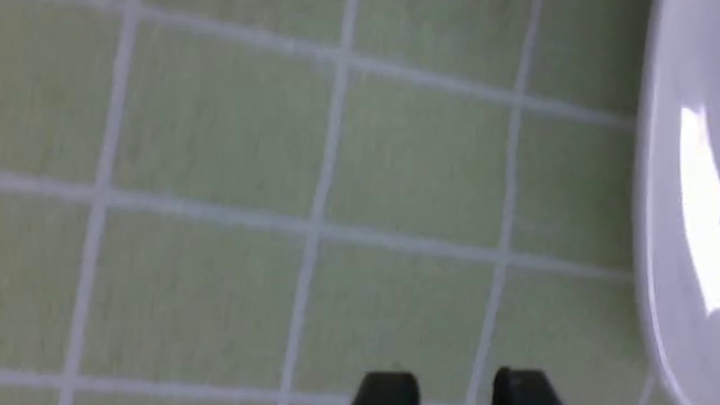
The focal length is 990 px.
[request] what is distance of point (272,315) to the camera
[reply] Estimated at 23.3 cm.
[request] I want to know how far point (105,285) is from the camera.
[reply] Point (105,285) sits about 22.3 cm away.
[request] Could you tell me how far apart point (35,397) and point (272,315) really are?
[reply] Around 5.3 cm, point to point.
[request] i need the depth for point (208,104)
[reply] It's 22.5 cm away.
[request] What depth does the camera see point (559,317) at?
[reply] Estimated at 25.4 cm.
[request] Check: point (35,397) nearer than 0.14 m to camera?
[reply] no
